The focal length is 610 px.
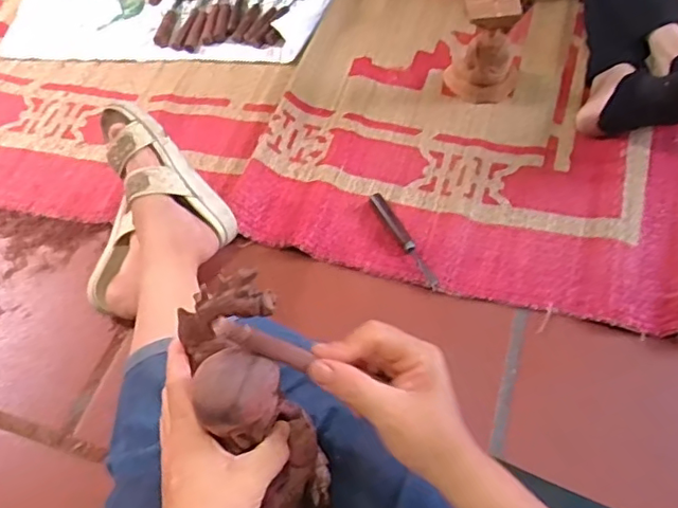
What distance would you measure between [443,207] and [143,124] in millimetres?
434

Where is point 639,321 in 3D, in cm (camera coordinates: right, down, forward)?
(38.2, 8.6, 77.5)

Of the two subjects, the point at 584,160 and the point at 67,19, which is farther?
the point at 67,19

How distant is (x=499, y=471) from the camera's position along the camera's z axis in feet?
1.276

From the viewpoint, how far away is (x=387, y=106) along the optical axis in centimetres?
103.4

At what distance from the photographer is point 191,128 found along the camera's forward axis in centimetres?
104.4

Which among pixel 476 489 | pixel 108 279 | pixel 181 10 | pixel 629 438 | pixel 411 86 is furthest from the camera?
pixel 181 10

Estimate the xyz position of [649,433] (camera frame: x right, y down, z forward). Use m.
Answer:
(0.373, 0.216, 0.727)

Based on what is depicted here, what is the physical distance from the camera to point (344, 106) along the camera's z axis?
1.041m

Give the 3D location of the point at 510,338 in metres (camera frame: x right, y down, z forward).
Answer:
(0.220, 0.108, 0.783)

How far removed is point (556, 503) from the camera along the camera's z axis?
65.1 centimetres

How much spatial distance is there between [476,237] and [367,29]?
500mm

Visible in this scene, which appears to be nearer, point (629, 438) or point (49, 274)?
point (629, 438)

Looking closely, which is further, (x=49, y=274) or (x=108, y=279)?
(x=49, y=274)

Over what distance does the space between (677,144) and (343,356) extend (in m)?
0.767

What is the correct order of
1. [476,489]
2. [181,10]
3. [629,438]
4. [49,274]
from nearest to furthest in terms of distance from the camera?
[476,489] < [629,438] < [49,274] < [181,10]

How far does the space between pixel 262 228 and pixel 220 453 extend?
0.544m

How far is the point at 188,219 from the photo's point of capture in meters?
0.787

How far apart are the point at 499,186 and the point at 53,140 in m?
0.738

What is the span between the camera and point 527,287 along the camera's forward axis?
2.712 feet

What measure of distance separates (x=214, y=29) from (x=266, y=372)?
0.943m

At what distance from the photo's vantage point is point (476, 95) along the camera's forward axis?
3.384 ft

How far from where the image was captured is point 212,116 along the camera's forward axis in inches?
41.29
